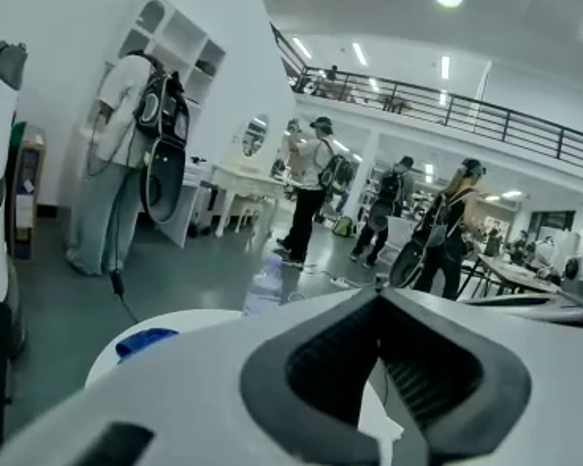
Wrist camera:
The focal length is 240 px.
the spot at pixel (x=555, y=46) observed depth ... 1.92 m
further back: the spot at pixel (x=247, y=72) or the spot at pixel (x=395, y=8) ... the spot at pixel (x=395, y=8)
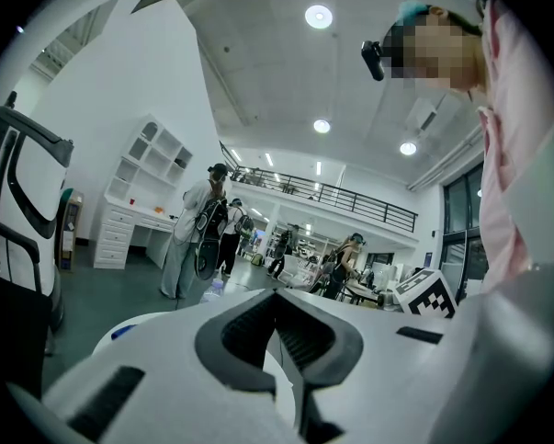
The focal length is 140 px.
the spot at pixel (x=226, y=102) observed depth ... 4.58 m
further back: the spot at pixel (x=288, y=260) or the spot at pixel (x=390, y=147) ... the spot at pixel (x=390, y=147)
